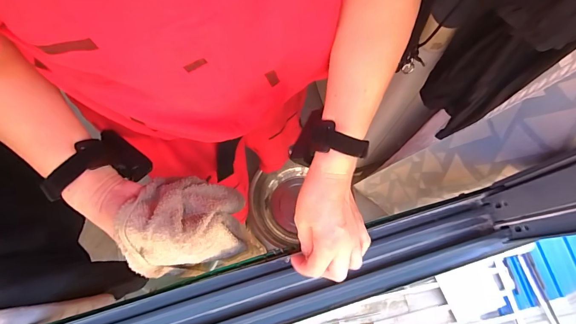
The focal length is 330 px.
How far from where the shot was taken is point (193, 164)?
1.725ft

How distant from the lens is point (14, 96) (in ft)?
1.053

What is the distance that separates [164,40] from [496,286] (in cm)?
271.9

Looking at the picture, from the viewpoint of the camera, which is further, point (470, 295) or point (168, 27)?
point (470, 295)

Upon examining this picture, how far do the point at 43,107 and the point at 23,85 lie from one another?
26 millimetres

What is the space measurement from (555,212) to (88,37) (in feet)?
1.577

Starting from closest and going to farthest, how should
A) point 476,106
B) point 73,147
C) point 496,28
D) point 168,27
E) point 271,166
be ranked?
point 168,27 < point 73,147 < point 496,28 < point 476,106 < point 271,166

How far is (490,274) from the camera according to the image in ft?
7.606

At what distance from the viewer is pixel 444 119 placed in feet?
1.957

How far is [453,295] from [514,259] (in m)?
0.519

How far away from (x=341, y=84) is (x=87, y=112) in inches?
12.73

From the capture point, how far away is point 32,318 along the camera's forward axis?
456mm

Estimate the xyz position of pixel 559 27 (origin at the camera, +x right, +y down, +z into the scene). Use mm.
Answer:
(235, -117, 288)

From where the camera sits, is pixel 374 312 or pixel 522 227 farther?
pixel 374 312

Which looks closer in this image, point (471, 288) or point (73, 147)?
point (73, 147)

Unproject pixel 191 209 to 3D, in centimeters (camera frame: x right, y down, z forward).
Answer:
(-10.7, 5.3, 37.0)

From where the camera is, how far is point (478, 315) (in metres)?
2.257

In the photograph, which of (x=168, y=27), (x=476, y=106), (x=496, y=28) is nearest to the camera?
(x=168, y=27)

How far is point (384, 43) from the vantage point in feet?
1.053

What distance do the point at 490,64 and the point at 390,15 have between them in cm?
18.7

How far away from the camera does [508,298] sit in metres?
2.270

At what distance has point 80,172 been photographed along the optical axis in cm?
35.1

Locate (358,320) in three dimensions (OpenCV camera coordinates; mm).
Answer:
(494, 1103, 2310)
